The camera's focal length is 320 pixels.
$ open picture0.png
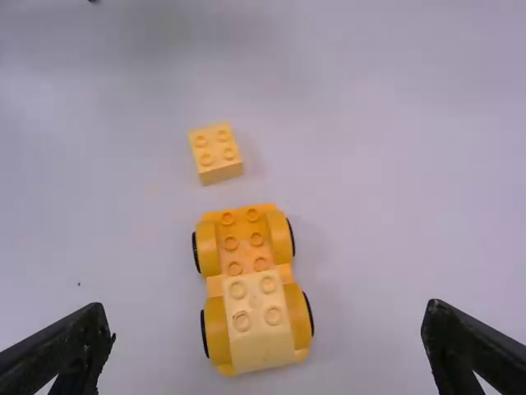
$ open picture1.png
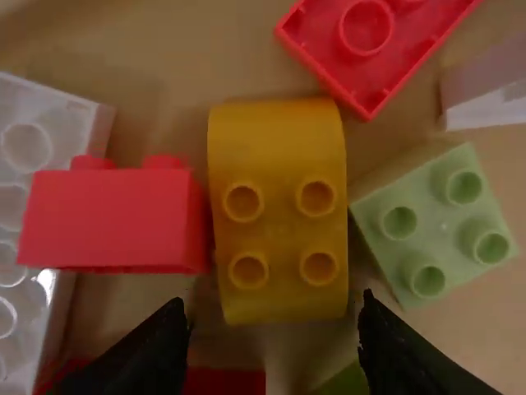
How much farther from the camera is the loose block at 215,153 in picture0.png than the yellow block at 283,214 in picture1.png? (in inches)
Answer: 5.9 inches
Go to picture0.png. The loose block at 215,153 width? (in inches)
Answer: 1.2 inches
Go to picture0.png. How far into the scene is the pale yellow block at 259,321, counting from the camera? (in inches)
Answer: 6.3 inches
